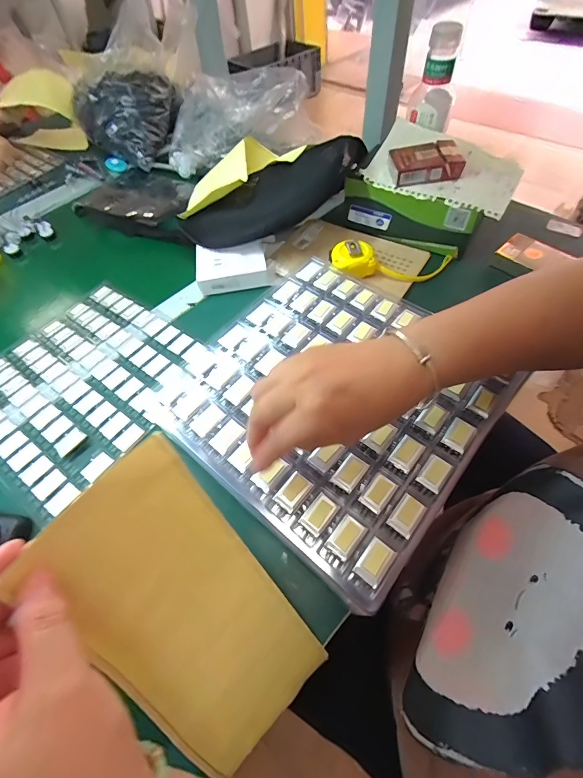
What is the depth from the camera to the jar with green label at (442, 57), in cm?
48.9
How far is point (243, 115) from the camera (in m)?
0.60
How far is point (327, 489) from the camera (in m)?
0.33
